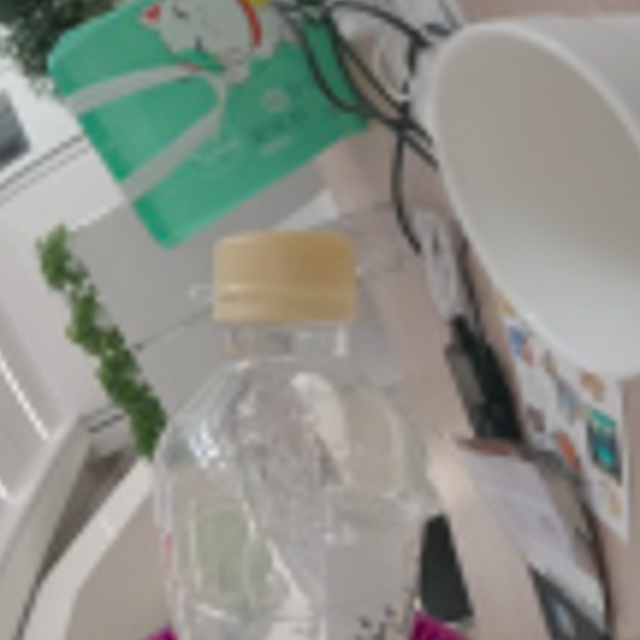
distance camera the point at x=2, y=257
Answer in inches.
Somewhere near 322.2 in.
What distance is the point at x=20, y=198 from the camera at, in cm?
797.6 cm.
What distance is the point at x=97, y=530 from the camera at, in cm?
Around 615.5 cm.
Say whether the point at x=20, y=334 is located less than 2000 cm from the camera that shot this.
yes
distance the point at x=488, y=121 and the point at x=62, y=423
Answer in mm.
Around 10143 mm, point to point.
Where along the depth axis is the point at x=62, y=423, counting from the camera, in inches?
Estimated at 346.4 in.
